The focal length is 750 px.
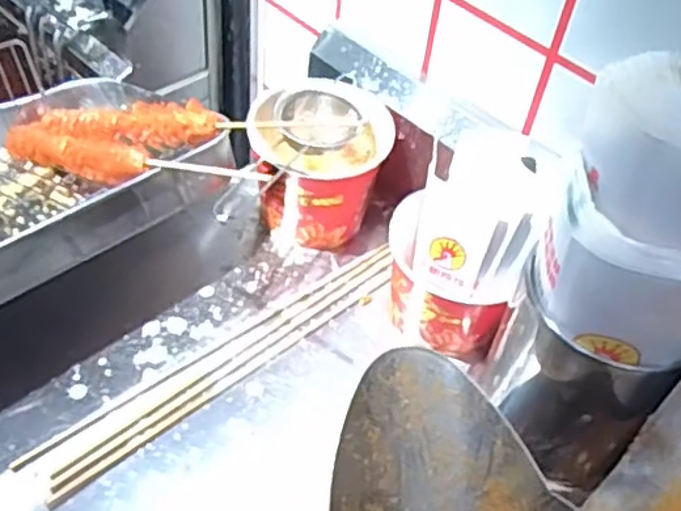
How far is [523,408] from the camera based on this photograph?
0.561 m

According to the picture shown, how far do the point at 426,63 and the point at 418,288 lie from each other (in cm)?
21.3

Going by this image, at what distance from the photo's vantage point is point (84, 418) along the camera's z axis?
0.574m

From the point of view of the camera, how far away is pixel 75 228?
539 millimetres

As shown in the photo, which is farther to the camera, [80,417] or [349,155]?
[349,155]

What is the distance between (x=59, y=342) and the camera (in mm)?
793

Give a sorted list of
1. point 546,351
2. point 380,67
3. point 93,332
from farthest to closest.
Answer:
1. point 93,332
2. point 380,67
3. point 546,351

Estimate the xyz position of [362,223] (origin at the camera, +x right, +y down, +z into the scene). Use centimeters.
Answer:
(2.1, -3.1, 73.3)

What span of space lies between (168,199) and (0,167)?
237 mm

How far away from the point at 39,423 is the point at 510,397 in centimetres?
35.3

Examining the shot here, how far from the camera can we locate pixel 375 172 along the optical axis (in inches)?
26.78

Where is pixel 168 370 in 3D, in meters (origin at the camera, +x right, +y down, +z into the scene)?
(-0.140, 0.093, 0.613)

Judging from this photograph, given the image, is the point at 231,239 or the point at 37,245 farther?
the point at 231,239

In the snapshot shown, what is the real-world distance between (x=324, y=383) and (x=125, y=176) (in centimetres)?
23.0

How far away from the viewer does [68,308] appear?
0.765 m

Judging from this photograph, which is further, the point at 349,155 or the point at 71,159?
the point at 349,155

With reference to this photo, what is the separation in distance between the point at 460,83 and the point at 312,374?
305mm

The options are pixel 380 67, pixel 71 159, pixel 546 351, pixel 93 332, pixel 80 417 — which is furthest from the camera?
pixel 93 332

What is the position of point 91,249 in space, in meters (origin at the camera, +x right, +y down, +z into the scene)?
(-0.184, -0.004, 0.557)

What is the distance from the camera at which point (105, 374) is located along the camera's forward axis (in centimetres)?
60.0

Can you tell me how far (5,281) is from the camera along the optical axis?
1.702ft

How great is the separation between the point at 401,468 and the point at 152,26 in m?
0.533

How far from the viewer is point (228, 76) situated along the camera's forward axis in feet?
2.976
